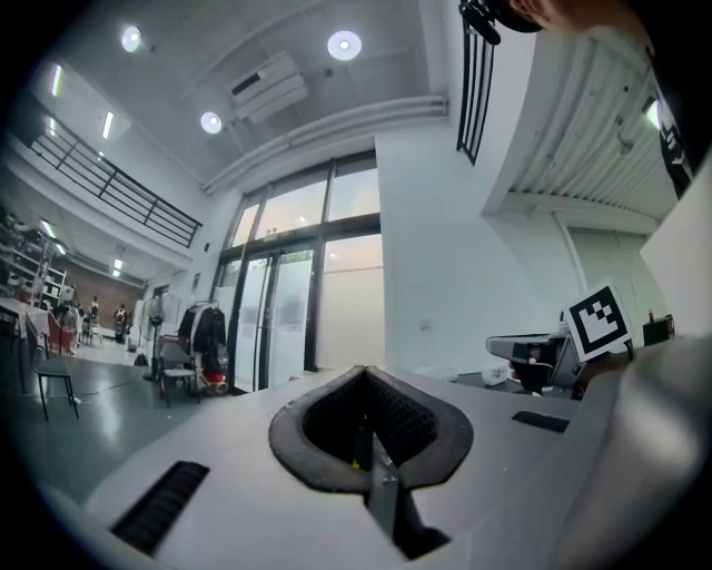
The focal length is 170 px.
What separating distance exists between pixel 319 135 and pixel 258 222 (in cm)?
222.7

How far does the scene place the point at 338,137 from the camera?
278.2cm

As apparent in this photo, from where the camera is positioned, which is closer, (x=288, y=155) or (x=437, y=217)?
(x=437, y=217)

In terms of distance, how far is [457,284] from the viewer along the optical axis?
5.011 feet

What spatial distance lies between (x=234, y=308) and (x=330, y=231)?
2123 millimetres

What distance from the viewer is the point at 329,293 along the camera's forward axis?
7.278ft

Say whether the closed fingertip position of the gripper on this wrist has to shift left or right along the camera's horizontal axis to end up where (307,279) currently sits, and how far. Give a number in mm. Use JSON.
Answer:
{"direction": "left", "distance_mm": 745}

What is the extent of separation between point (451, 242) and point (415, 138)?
7.096 ft

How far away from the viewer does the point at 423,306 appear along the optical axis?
1561 mm

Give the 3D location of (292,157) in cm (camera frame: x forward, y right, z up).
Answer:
(299.4, -145.8, 268.2)

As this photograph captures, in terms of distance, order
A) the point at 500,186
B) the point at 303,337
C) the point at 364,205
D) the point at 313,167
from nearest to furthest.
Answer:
the point at 500,186 → the point at 303,337 → the point at 364,205 → the point at 313,167

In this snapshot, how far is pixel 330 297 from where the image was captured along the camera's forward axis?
219.4cm

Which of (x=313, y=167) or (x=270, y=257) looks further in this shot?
(x=313, y=167)

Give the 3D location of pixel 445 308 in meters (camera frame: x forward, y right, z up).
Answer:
(1.496, 0.818, -0.257)

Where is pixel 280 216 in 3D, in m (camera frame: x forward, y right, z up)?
(2.986, -1.537, 1.278)

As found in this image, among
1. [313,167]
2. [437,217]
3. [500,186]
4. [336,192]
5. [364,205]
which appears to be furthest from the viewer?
[313,167]

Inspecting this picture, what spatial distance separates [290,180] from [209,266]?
8.569ft

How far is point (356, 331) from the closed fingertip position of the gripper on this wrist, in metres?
1.939

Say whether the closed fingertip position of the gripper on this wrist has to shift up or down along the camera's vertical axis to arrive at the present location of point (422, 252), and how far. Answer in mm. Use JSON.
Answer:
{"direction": "up", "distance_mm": 372}

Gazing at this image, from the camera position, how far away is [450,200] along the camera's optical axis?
5.917ft

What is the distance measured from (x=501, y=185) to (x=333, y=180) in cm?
270.4

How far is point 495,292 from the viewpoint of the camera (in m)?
1.399

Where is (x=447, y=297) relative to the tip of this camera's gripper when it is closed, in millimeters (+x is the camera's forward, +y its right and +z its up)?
(1410, 843, -100)

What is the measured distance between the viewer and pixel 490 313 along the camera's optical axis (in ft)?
4.469

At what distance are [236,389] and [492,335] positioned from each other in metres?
3.532

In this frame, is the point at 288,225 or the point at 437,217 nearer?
the point at 437,217

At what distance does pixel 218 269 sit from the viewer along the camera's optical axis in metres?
3.053
